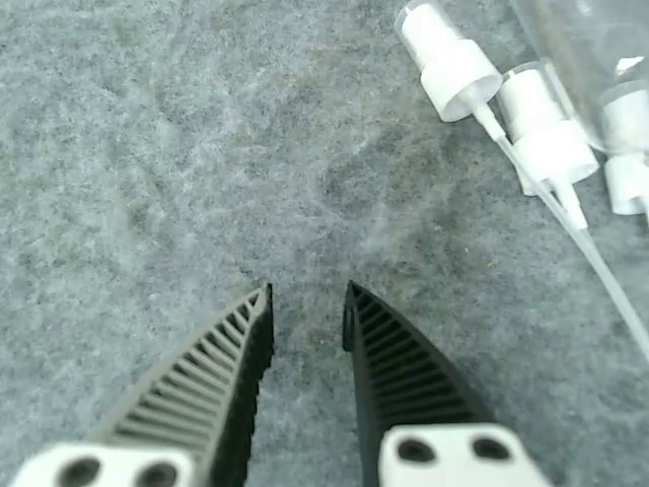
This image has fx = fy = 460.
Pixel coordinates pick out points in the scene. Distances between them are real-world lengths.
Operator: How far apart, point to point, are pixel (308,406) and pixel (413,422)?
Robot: About 57 millimetres.
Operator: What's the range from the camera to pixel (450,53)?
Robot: The depth is 148 millimetres.
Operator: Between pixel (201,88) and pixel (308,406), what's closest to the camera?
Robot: Going with pixel (308,406).
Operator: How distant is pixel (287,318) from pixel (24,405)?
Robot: I get 85 millimetres.
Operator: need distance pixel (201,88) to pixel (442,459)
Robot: Best guess: 141 millimetres.
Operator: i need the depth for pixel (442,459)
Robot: It's about 74 millimetres away.
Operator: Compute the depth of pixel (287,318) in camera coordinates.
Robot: Estimated at 143 millimetres.
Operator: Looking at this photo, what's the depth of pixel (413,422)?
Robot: Looks like 87 millimetres.
